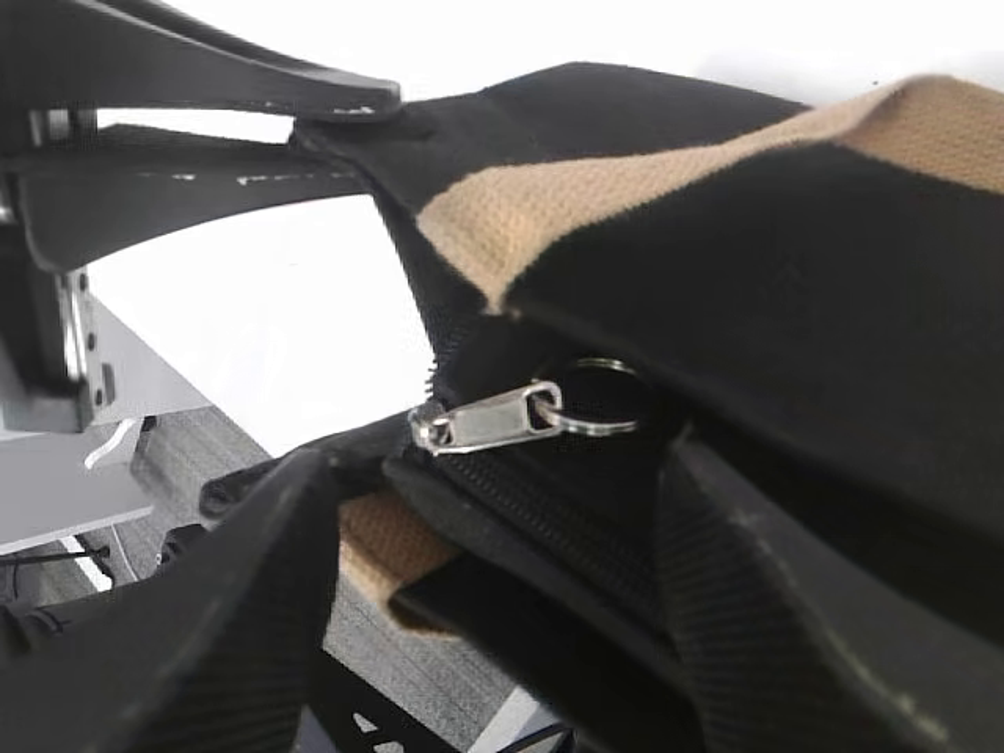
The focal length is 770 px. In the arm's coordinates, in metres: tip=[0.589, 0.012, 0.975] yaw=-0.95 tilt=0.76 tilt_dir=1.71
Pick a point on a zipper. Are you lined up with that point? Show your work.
Zipper: at (534, 502)
Where the gripper would land if it went straight down: (558, 485)
Gap right in the image ≈ -0.004 m
Gap up in the image ≈ -0.003 m
Image right, in the arm's axes = (cos(yaw), sin(yaw)) = (cos(-0.95), sin(-0.95)) = (0.582, -0.813)
Image up, in the arm's axes = (-sin(yaw), cos(yaw)) = (0.813, 0.582)
Move = gap right × image right + gap up × image up = -0.004 × (0.582, -0.813) + (-0.003) × (0.813, 0.582) = (-0.005, 0.002) m
New position = tip + move = (0.589, 0.012) + (-0.005, 0.002) = (0.584, 0.014) m
Length of the move = √((-0.005)² + 0.002²) = 0.005 m
Lined up (within 0.02 m)? 0.005 < 0.02, so yes
